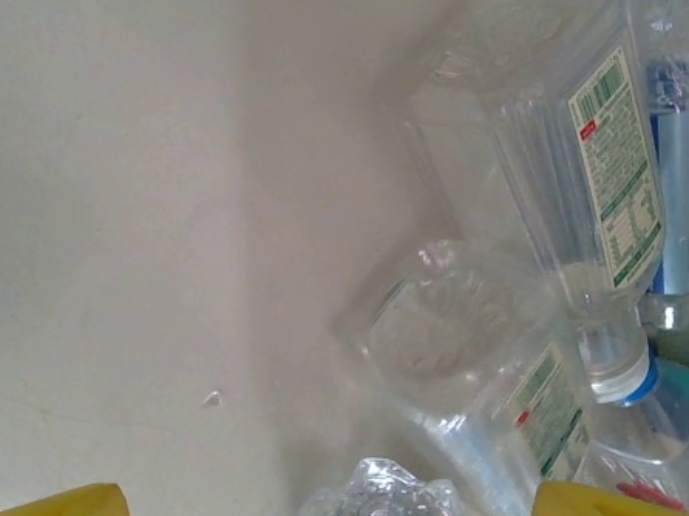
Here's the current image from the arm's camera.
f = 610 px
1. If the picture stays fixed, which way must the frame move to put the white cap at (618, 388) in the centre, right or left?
Right
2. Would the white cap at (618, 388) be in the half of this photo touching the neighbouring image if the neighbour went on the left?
No
